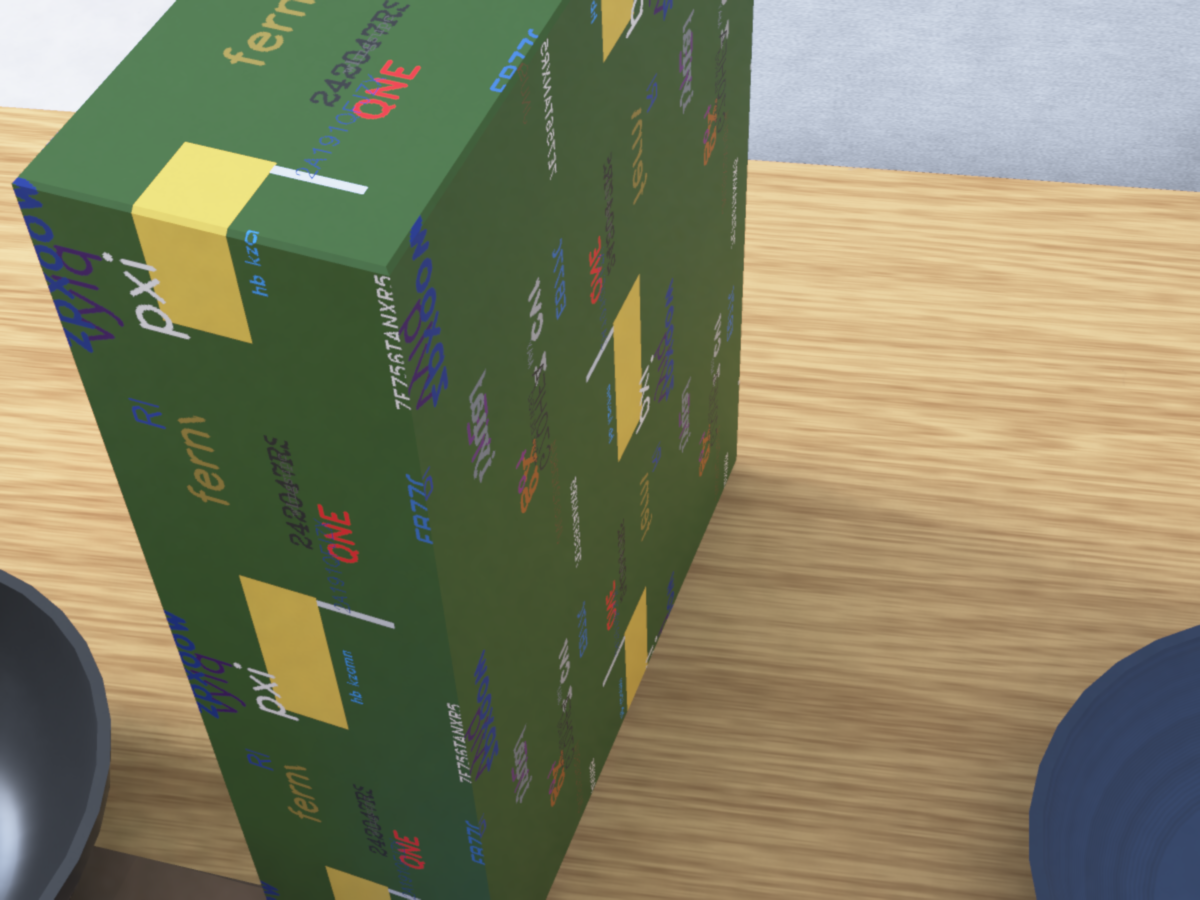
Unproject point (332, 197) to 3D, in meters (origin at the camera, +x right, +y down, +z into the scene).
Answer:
(-0.037, -0.035, 0.251)

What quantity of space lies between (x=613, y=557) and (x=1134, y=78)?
1.48 m

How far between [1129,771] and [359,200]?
0.26m

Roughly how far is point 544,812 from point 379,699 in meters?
0.08

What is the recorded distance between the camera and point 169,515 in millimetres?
307

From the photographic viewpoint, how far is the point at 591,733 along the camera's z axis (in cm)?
42.1

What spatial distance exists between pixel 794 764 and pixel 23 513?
8.90 inches

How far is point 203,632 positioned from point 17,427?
8.68 inches

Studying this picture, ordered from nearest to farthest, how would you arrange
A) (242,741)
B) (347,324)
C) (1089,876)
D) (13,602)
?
1. (347,324)
2. (242,741)
3. (1089,876)
4. (13,602)

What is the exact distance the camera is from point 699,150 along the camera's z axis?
381mm

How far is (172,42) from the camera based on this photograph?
276 millimetres

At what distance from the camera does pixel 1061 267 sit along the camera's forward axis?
1.830ft

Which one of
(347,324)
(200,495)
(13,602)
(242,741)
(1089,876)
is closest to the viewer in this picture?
(347,324)

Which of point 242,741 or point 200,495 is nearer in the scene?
point 200,495

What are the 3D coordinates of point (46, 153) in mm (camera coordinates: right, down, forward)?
(-80, -43, 259)

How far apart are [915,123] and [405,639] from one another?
159.0 cm

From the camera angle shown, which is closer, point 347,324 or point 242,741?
point 347,324

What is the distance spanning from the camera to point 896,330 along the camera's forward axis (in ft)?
1.78

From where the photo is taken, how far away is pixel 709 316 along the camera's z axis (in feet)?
1.41

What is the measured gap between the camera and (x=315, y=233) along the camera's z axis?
0.25m

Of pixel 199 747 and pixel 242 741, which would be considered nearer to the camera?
pixel 242 741

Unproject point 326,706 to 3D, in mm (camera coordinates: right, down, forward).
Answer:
(-51, 48, 336)

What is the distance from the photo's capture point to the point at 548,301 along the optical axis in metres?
0.31
